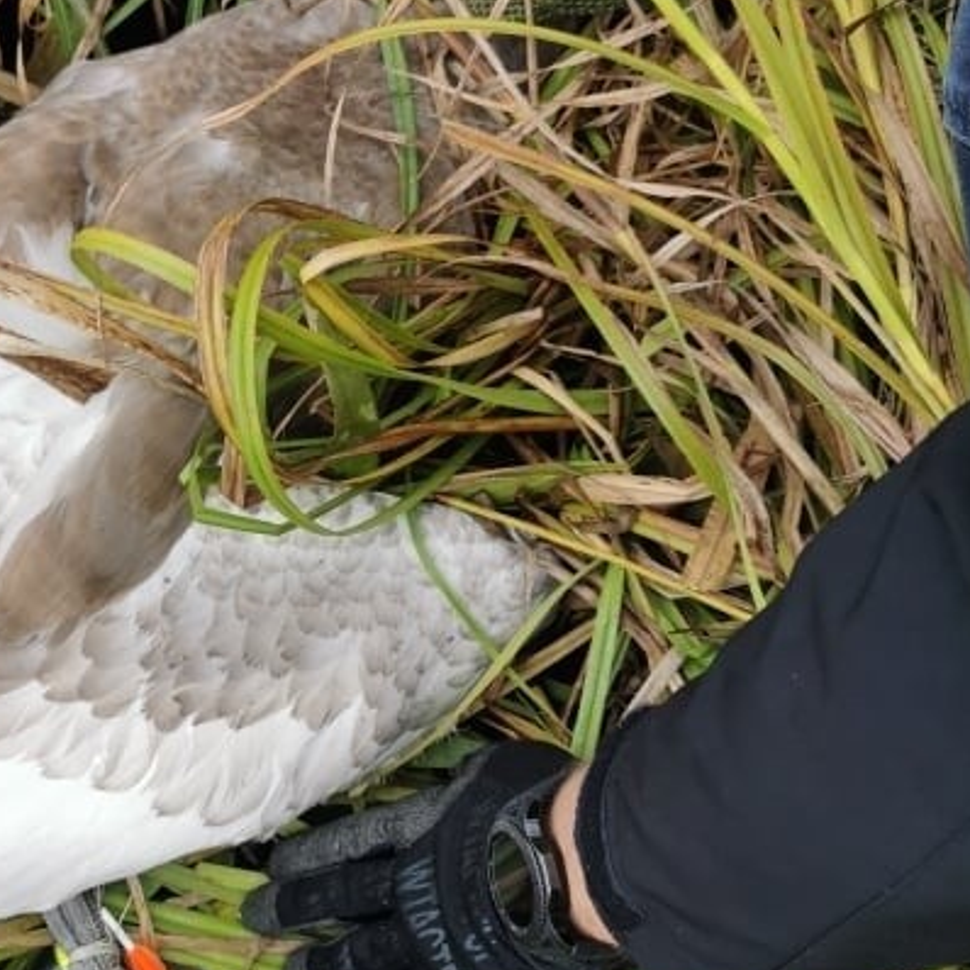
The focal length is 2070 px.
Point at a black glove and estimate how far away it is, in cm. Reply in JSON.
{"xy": [437, 895], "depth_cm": 112.0}
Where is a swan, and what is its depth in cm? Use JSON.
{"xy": [47, 605], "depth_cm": 108.3}
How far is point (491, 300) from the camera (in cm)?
118.4
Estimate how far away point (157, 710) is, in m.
1.096
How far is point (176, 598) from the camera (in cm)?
109.8
